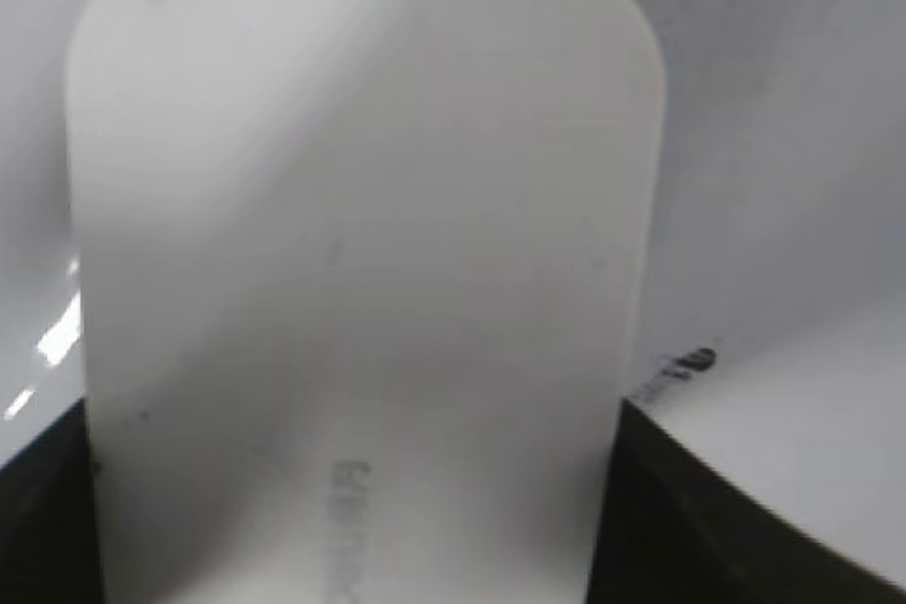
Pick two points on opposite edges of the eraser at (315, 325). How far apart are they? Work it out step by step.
Real size ≈ 6.1 cm
Endpoints: (84, 325), (632, 325)
Size in the image = 632 − 84 = 548 px
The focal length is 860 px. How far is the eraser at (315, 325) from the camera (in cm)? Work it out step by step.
Depth = focal length × real size ÷ size in the image = 860 × 6.1 ÷ 548 = 9.6 cm
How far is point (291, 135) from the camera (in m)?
0.089
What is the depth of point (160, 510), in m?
0.103
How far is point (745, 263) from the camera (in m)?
0.144
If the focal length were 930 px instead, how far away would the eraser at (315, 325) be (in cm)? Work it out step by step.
Depth = focal length × real size ÷ size in the image = 930 × 6.1 ÷ 548 = 10.4 cm
